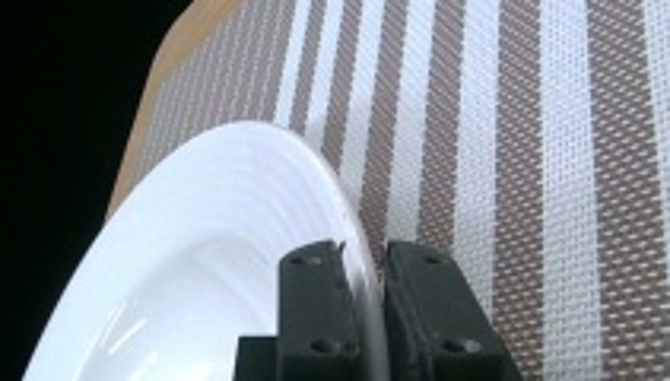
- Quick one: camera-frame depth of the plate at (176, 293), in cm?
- 20.9 centimeters
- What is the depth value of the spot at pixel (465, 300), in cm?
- 8.8 centimeters
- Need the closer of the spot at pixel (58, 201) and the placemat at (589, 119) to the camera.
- the placemat at (589, 119)
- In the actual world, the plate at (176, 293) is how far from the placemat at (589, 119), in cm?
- 13.0 centimeters
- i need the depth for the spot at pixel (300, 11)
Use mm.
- 273 millimeters
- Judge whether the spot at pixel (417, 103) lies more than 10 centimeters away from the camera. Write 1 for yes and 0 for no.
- 1
